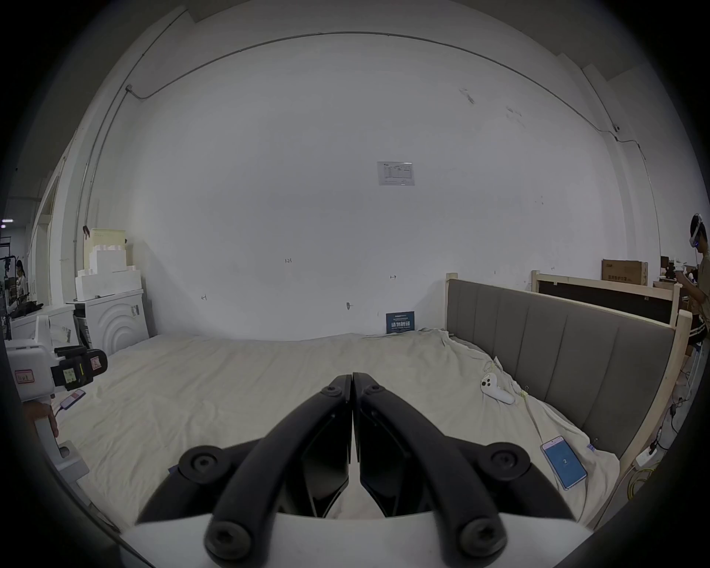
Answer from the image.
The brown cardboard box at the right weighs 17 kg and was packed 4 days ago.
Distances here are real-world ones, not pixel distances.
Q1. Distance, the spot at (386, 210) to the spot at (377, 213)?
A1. The actual distance between the spot at (386, 210) and the spot at (377, 213) is close to 0.054 m.

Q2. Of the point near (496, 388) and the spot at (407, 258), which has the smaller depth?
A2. For the point near (496, 388) versus the spot at (407, 258), closer to the camera is the point near (496, 388).

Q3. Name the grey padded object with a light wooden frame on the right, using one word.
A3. Headboard

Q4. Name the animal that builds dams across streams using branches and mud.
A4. The beaver

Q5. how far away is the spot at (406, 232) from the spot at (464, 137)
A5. The straight-line distance between the spot at (464, 137) and the spot at (406, 232) is 0.904 m.

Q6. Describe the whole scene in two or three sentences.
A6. A black gripper points out over a bed covered with a wrinkled cream sheet, set against a large plain white wall. A grey padded headboard with a light wooden frame stands on the right, with a cardboard box behind it and a person at the far edge. On the left are white containers and part of some white and black equipment.

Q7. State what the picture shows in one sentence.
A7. It is a wide fisheye view from a gripper over a bed with a pale sheet in a white-walled room.

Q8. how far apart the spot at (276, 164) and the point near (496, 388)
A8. The actual distance between the spot at (276, 164) and the point near (496, 388) is close to 1.544 m.

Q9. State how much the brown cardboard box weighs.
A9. The cardboard box weighs 17 kg.

